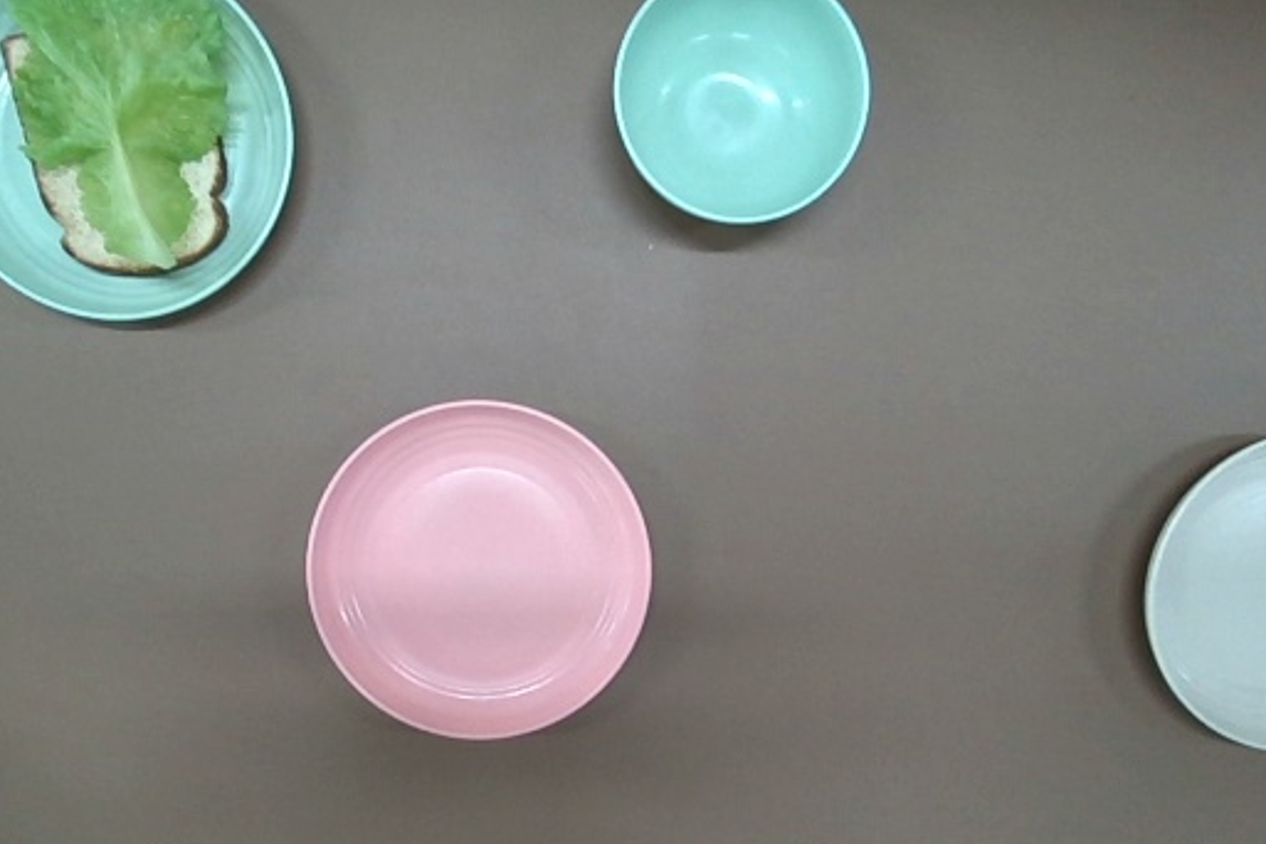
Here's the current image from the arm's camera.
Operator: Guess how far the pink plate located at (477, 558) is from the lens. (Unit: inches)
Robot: approx. 22.6 inches
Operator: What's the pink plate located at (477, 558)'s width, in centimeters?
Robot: approx. 19.7 centimeters
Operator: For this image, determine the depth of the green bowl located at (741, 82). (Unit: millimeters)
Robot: approx. 533 millimeters
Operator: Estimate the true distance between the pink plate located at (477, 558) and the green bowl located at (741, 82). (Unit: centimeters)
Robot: approx. 31.0 centimeters
